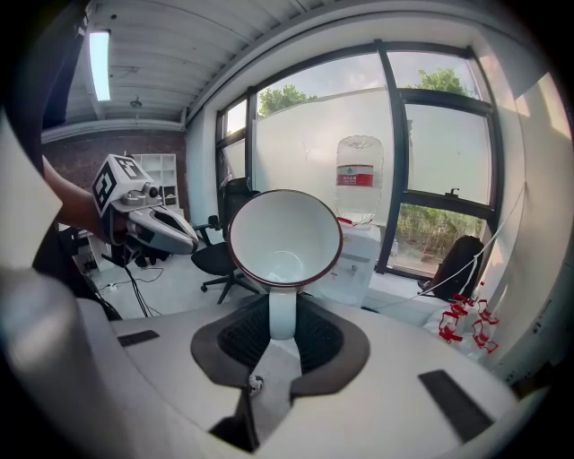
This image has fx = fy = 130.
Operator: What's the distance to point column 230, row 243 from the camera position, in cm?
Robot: 9.4 centimetres, roughly.
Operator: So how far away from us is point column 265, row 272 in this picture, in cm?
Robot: Estimated at 9.4 centimetres.
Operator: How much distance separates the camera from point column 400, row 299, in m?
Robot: About 0.736 metres from the camera.
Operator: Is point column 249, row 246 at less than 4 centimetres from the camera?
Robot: No
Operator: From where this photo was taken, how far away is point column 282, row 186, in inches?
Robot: Close to 63.1 inches.
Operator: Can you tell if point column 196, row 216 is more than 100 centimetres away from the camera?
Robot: Yes
